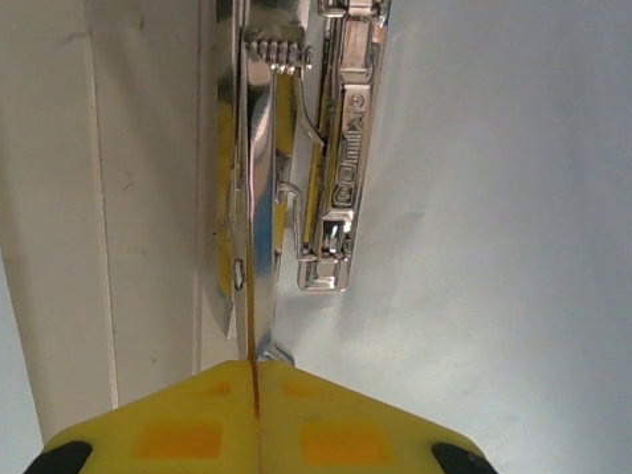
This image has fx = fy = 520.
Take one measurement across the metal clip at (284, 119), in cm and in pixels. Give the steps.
Physical size ≈ 3.1 cm
Endpoints: (219, 120), (372, 118)
Apparent size = √((372 - 219)² + (120 - 118)²) = 153 px
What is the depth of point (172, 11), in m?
0.093
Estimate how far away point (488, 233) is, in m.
0.117
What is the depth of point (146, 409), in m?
0.073
